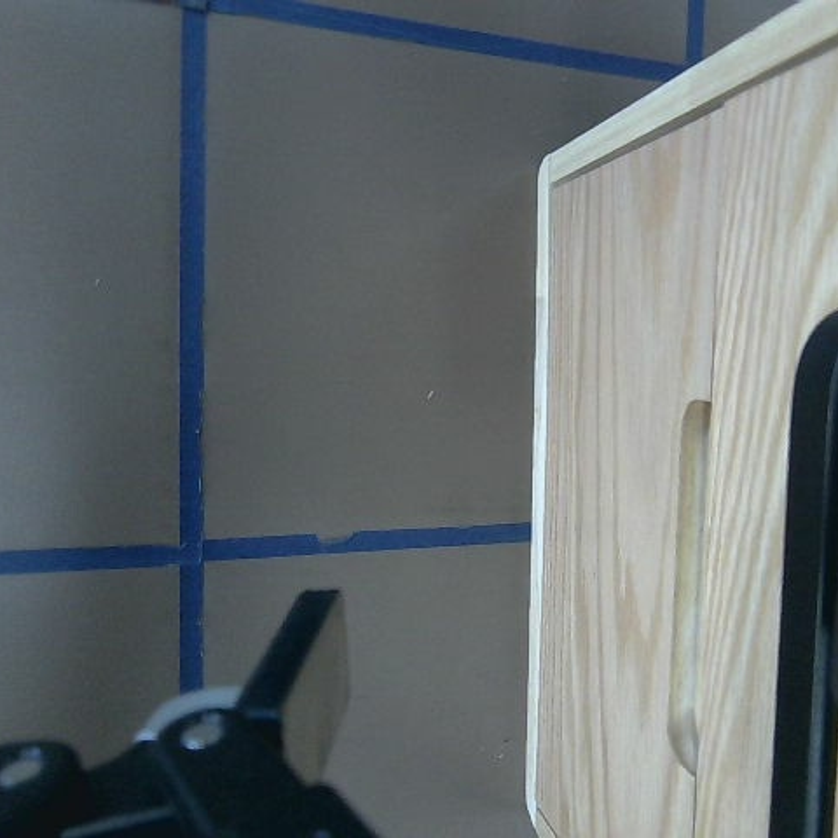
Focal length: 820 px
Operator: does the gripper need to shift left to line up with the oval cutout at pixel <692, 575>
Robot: No.
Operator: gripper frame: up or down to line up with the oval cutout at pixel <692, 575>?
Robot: You'd move down.
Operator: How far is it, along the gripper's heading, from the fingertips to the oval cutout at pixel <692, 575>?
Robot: About 10.6 cm.
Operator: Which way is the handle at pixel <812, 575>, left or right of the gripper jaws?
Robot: Right for the handle at pixel <812, 575>.
